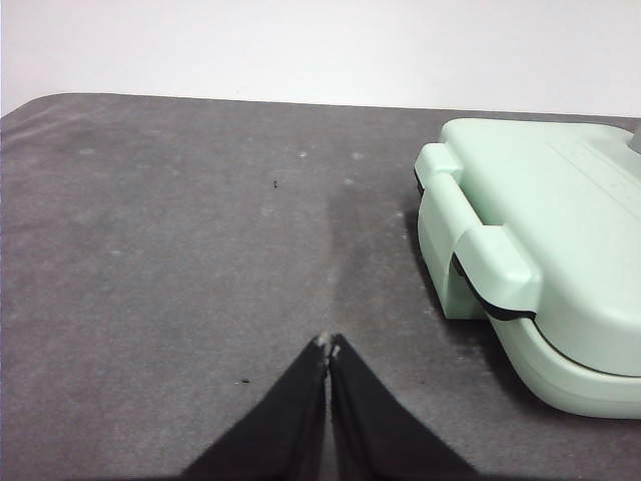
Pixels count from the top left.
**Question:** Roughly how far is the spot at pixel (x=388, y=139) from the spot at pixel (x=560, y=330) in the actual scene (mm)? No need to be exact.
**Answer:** 411

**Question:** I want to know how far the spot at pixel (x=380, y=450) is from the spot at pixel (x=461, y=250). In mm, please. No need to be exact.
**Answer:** 200

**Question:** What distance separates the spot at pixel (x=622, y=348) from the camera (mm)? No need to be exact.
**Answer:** 191

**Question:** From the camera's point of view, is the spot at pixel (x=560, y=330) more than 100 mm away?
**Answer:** yes

